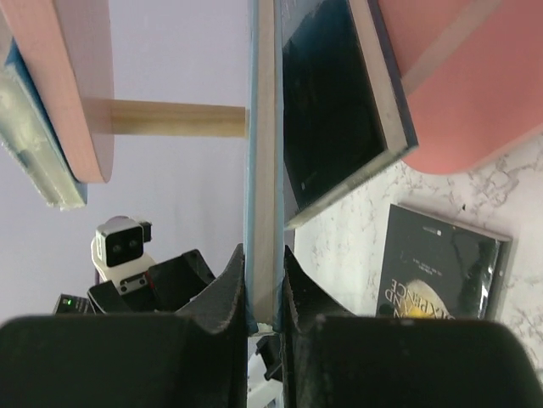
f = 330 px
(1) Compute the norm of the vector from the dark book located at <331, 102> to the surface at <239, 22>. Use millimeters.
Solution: 606mm
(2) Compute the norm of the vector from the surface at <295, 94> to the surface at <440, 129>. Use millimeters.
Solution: 196mm
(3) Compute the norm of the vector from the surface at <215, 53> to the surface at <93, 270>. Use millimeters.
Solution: 522mm
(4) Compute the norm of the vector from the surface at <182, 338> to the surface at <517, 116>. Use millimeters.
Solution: 331mm
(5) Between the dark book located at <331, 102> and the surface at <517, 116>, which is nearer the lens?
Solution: the dark book located at <331, 102>
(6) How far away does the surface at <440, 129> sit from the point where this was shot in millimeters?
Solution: 345mm
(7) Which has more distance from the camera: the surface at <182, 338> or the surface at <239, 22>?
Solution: the surface at <239, 22>
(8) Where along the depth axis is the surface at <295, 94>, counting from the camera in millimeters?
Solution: 233mm
